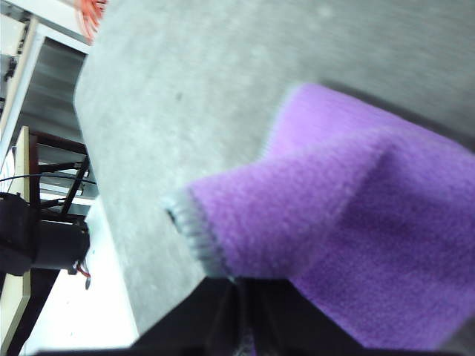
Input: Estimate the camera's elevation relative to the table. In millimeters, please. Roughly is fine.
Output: 152 mm
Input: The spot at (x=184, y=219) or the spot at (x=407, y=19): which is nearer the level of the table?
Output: The spot at (x=407, y=19)
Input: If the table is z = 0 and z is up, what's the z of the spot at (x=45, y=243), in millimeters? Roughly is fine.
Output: 49 mm
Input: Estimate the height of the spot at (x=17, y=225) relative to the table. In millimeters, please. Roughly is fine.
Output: 84 mm
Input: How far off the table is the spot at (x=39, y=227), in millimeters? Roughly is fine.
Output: 57 mm
